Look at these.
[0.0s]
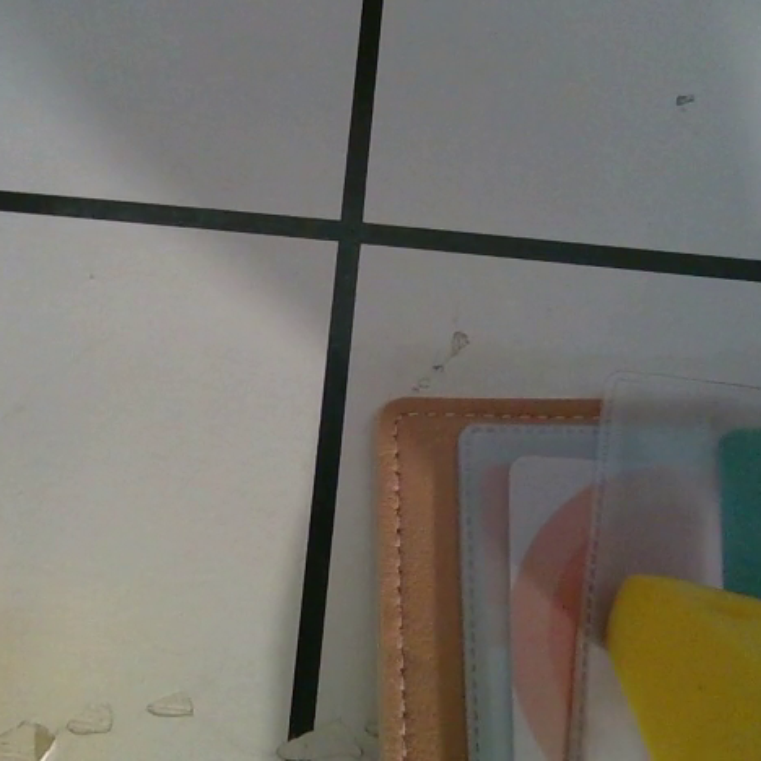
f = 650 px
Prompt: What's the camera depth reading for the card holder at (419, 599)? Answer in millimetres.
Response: ~102 millimeters

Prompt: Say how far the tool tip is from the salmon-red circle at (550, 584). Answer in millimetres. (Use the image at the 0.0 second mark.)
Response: ~41 millimeters

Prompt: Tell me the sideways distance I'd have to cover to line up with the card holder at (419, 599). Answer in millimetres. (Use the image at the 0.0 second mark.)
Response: Right 20 millimeters

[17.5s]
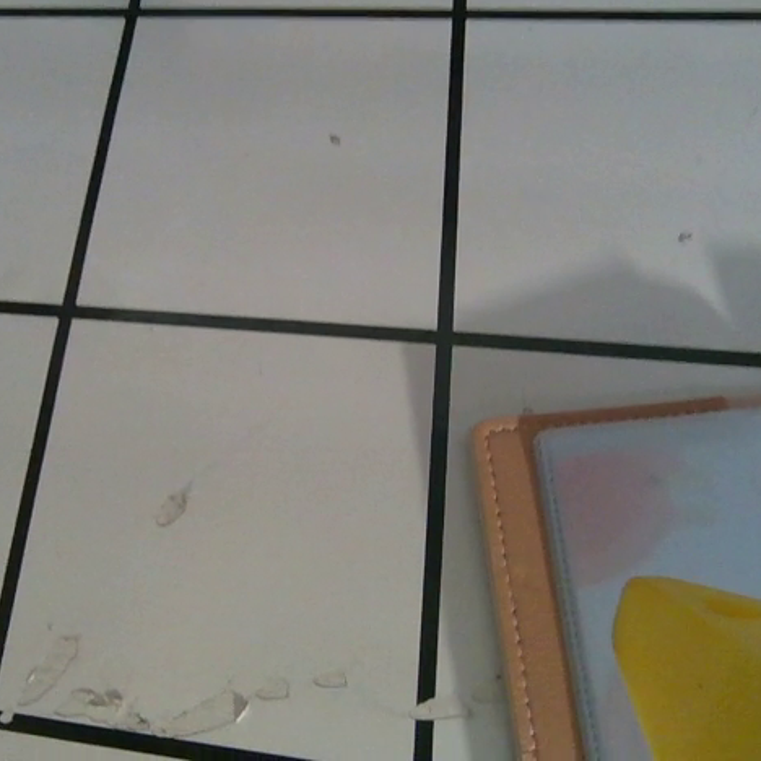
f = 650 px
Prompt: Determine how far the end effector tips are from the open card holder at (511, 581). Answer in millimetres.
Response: ~70 millimeters

